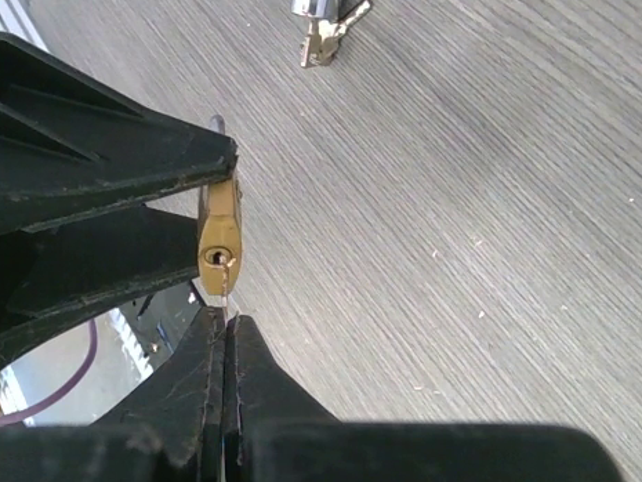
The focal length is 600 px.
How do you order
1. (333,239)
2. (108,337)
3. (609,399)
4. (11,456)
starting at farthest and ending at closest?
(108,337) > (333,239) > (609,399) > (11,456)

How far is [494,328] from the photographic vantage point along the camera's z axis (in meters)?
0.276

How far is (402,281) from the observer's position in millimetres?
306

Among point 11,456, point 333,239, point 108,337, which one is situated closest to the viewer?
point 11,456

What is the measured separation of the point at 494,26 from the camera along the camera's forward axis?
25.3 cm

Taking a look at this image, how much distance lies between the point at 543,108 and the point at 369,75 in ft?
0.286

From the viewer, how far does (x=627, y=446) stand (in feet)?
0.805

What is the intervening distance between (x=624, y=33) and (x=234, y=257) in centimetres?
15.9

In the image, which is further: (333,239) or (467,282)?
(333,239)

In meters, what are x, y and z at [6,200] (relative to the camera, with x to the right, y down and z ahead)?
(-0.077, -0.010, 0.137)

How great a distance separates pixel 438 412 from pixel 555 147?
0.138 m

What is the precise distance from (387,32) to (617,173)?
12.0 cm

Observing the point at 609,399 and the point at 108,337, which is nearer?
the point at 609,399

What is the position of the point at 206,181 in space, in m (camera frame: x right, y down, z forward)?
(-0.032, -0.016, 0.163)

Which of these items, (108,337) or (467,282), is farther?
(108,337)

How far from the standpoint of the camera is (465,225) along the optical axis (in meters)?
0.276

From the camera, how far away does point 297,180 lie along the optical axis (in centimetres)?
34.4

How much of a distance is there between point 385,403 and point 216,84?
0.221m

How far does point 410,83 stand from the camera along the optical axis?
284 mm

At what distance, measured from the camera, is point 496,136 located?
10.26 inches

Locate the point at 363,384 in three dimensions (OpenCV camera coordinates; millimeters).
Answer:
(22, 79, 335)

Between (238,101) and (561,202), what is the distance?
202 mm

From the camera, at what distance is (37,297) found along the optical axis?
175 millimetres
